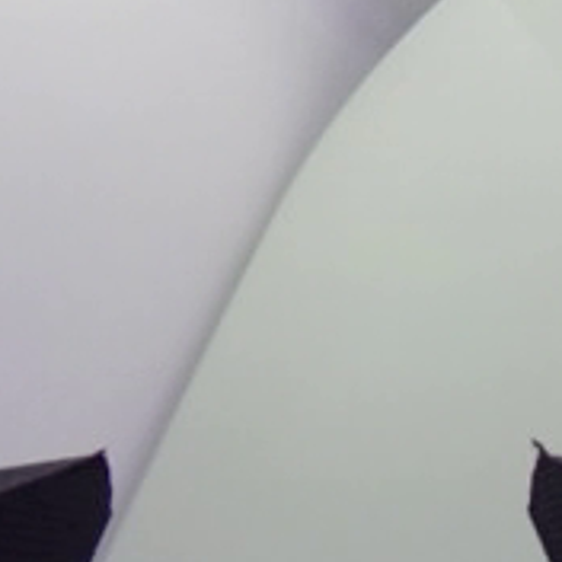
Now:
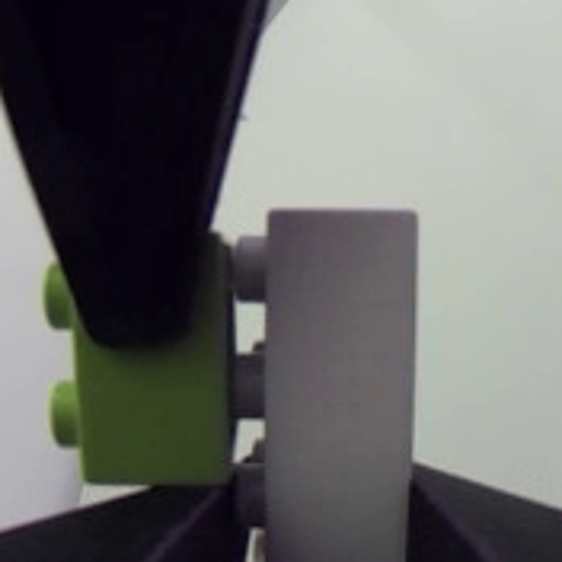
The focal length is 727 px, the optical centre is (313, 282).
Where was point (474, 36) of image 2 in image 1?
out of view
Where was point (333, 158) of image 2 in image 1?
[471, 147]
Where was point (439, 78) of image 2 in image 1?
out of view
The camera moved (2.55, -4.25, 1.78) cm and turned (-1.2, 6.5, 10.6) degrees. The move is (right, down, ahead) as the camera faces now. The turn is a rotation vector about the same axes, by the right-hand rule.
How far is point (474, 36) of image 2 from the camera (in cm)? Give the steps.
In image 1: out of view, so can't triangulate
Depth ≈ 54.1 cm
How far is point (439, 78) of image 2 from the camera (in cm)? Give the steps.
In image 1: out of view, so can't triangulate
Depth ≈ 55.0 cm
